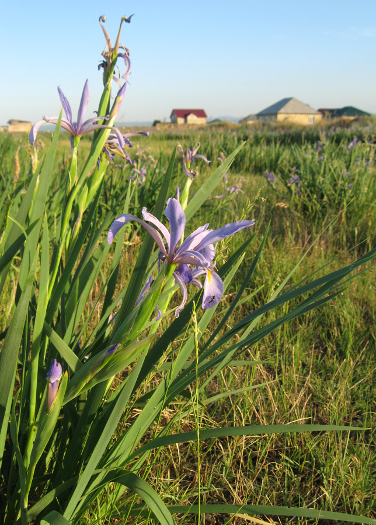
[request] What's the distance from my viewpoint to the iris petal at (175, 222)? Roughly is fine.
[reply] It's roughly 33 cm from the lens.
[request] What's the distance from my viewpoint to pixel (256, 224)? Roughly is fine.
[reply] It's roughly 38 cm from the lens.
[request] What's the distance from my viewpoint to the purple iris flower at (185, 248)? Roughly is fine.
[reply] It's roughly 33 cm from the lens.
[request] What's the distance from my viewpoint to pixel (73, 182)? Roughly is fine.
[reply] It's roughly 34 cm from the lens.
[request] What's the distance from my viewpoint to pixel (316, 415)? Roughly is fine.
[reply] It's roughly 35 cm from the lens.
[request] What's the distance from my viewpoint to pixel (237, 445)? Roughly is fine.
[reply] It's roughly 34 cm from the lens.
